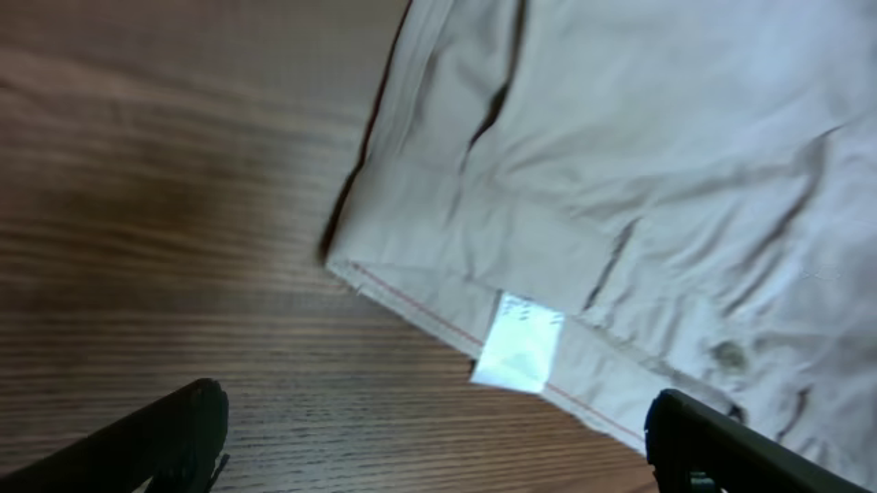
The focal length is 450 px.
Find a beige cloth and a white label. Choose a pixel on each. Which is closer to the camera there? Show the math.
Beige cloth: pixel (652, 200), depth ≈ 23.1 cm
White label: pixel (513, 367), depth ≈ 20.5 cm
Depths: 20.5 < 23.1
Closer: white label
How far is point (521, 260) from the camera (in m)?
0.203
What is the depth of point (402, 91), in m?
0.177
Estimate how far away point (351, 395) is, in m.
0.178
